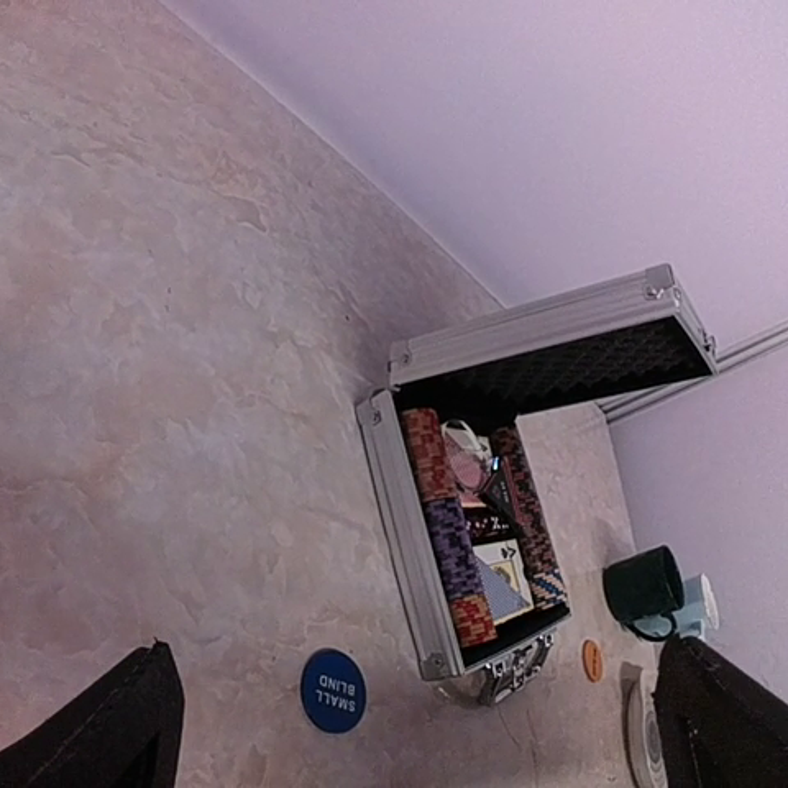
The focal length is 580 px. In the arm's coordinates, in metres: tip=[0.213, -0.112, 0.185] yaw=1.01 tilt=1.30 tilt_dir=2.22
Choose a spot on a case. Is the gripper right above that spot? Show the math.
Case: at (463, 361)
Going straight down, the gripper lands at: (62, 698)
Error right in the image ≈ 0.163 m
Error up in the image ≈ 0.231 m
Image right, in the arm's axes = (cos(yaw), sin(yaw)) = (cos(1.01), sin(1.01)) = (0.532, 0.847)
Image up, in the arm's axes = (-sin(yaw), cos(yaw)) = (-0.847, 0.532)
Move = error right · image right + error up · image up = 0.163 · (0.532, 0.847) + 0.231 · (-0.847, 0.532) = (-0.109, 0.261) m
Goal = tip + move = (0.213, -0.112) + (-0.109, 0.261) = (0.104, 0.149) m
Distance to move = √((-0.109)² + 0.261²) = 0.283 m
Lined up (within 0.02 m)? 0.283 ≥ 0.02, so no
